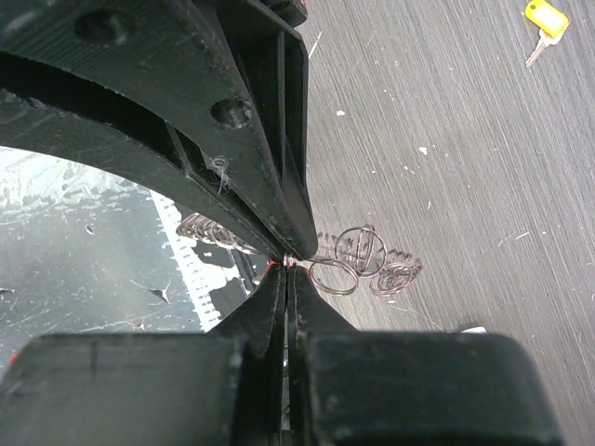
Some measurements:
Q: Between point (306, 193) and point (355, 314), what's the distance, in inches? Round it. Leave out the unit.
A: 13
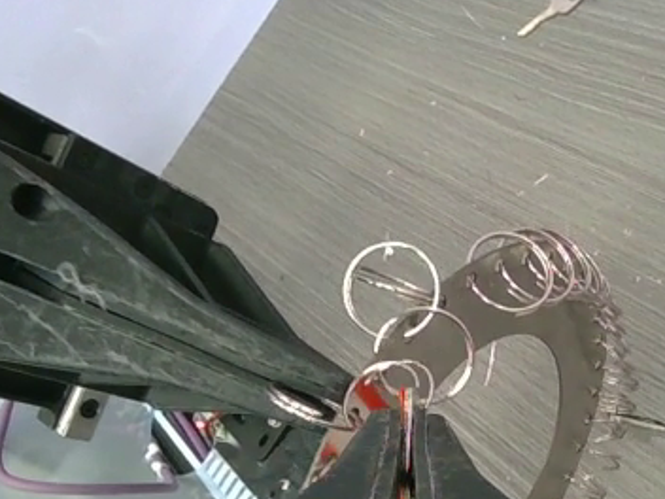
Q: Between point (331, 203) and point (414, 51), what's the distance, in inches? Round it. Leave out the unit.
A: 6
